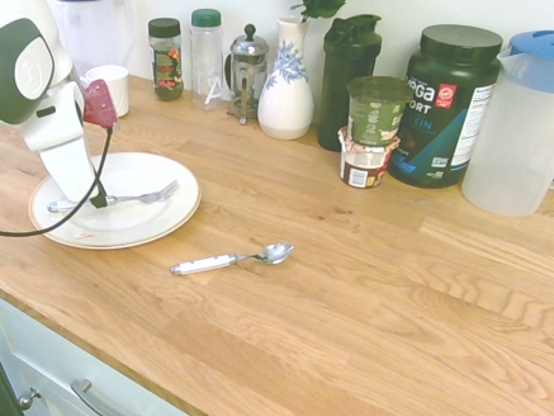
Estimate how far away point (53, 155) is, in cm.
56.0
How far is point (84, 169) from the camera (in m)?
0.574
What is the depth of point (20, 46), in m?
0.454
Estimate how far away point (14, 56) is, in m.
0.448
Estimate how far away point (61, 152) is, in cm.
56.0
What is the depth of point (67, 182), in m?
0.577
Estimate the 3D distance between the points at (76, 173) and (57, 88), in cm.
9.6
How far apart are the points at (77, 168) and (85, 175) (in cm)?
1.3
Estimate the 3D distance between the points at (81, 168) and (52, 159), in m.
0.033
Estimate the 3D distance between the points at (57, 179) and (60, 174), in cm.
0.7
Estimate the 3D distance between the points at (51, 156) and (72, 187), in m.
0.043
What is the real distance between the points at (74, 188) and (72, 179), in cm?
1.2
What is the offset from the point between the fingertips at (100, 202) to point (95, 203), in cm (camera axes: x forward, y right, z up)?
-1.4, -0.4, -0.3
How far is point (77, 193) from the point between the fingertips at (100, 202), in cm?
14.9
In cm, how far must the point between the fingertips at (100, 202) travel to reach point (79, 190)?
15.1
